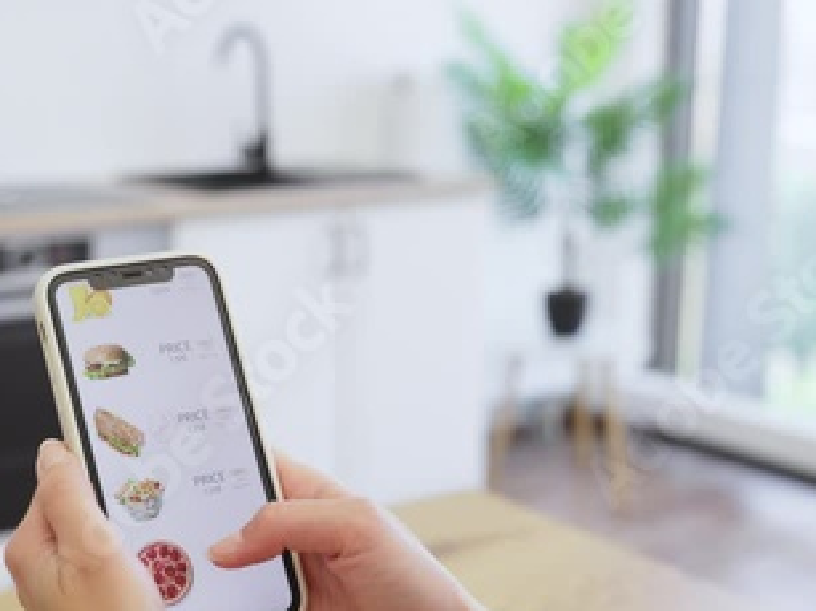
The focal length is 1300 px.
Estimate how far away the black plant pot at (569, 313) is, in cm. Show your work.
Edge pixels: (566, 285), (566, 336)
Physical size ≈ 13.9 cm
Size in the image = 336 − 285 = 51 px
Distance = focal length × physical size / size in the image = 1300 × 13.9 / 51 = 354.3 cm
